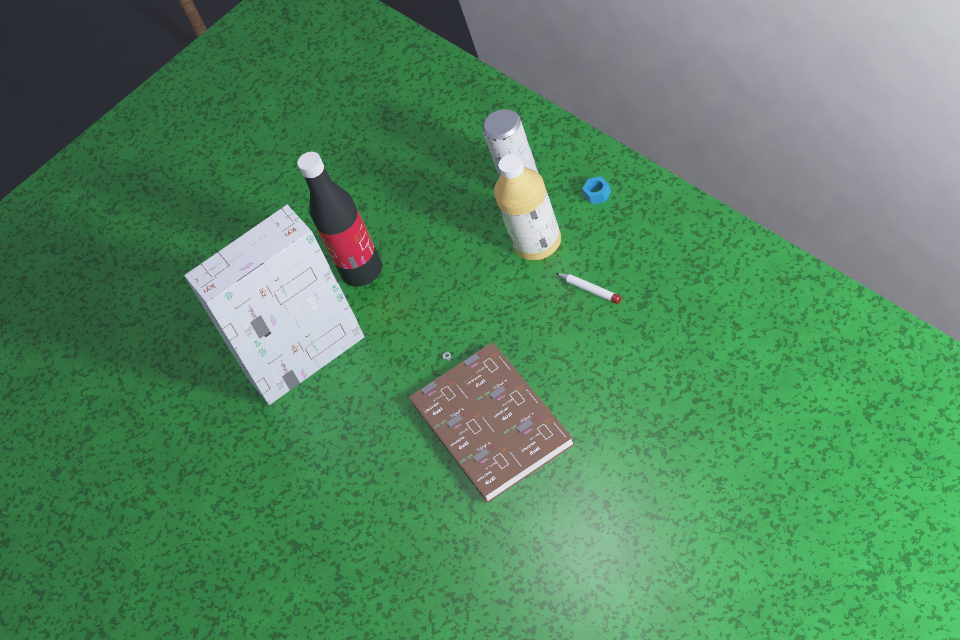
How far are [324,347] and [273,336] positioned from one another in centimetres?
9.2

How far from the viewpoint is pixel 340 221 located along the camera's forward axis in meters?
2.331

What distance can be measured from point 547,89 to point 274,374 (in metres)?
1.085

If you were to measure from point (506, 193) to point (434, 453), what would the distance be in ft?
1.146

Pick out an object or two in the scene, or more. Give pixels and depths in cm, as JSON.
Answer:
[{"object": "box", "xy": [276, 304], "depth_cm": 224.6}, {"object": "nut", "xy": [594, 185], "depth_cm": 243.0}]

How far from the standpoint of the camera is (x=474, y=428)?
2231 mm

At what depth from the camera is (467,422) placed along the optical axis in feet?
7.345

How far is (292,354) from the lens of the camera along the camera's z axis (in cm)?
231.9

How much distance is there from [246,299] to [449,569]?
41.9 centimetres

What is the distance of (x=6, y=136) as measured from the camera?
4095 mm

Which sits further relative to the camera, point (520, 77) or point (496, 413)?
point (520, 77)

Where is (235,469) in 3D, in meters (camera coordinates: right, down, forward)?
(-0.318, 0.194, 2.305)

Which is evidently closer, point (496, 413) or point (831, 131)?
point (496, 413)

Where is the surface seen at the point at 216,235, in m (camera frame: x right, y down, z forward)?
(-0.380, -0.122, 2.560)

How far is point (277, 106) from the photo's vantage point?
8.819ft

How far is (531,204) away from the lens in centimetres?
230.2

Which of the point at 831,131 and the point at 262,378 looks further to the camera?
the point at 831,131

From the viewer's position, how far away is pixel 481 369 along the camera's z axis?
2282mm
